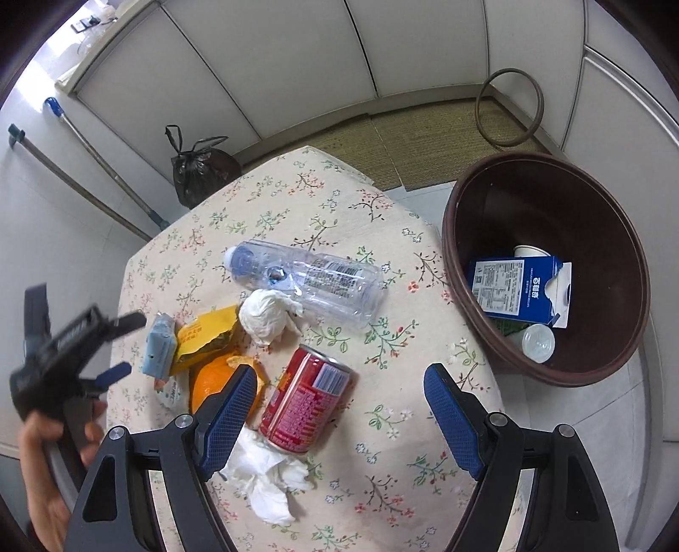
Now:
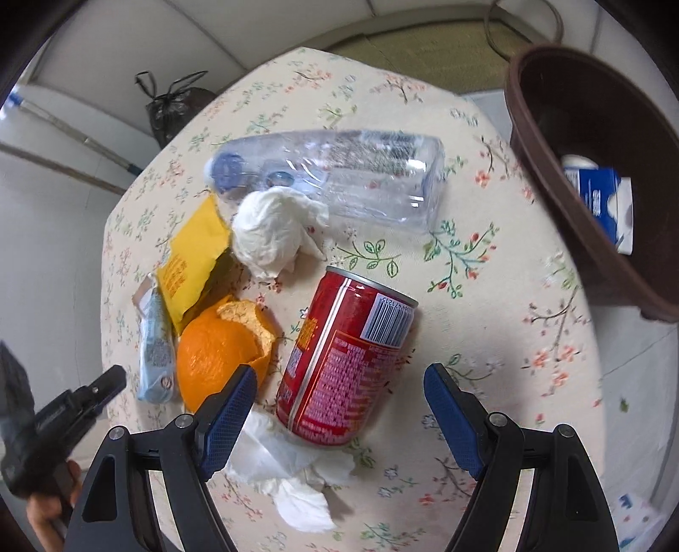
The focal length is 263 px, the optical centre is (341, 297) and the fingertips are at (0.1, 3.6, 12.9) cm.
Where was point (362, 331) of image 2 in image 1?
[314, 383]
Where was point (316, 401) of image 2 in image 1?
[284, 420]
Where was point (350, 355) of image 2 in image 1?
[306, 396]
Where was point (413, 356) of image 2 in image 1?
[352, 404]
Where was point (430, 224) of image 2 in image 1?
[371, 319]
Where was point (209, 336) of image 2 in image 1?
[220, 376]
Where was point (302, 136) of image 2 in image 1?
[293, 252]
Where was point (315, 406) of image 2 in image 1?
[283, 423]
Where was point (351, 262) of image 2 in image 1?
[318, 340]
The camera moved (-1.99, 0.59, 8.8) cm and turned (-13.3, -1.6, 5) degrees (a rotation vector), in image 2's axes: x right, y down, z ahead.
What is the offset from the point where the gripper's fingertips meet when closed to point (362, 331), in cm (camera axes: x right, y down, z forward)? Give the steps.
In image 1: (314, 383)
Lens distortion: small
With the camera's turn undone = (314, 383) rotated by (13.3, 1.6, -5) degrees = (327, 321)
Disparity in x = 327 - 362 = -35 px
Pixels from centre = 327 - 341 = -14 px
Depth = (focal length * move right - pixels from centre * move ahead) / disparity = (263 * (-1.99) - (-14) * 8.8) / (-35) = (-523.37 - (-123.2)) / (-35) = -400.17 / (-35) = 11.4 cm
Right of the camera = (x - centre x) * depth / focal length = (362 - 341) * 11.4 / 263 = 0.9 cm
Down from the camera = (y - centre y) * depth / focal length = (331 - 297) * 11.4 / 263 = 1.5 cm
From the fingertips = (right, down, depth) - fingertips = (0.9, 1.5, 11.4) - (0.1, 3.6, 12.9) = (0.8, -2.1, -1.5) cm
Between the fingers? no
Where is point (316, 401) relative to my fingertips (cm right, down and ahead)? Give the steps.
In image 1: (284, 420)
Lens distortion: too large to triangulate
Depth ≈ 11.1 cm
Right of the camera ≈ -1.1 cm
Down from the camera ≈ 4.6 cm
From the fingertips = (right, down, depth) - fingertips = (-1.1, 4.6, 11.1) - (0.1, 3.6, 12.9) = (-1.2, 1.0, -1.8) cm
Between the fingers? yes
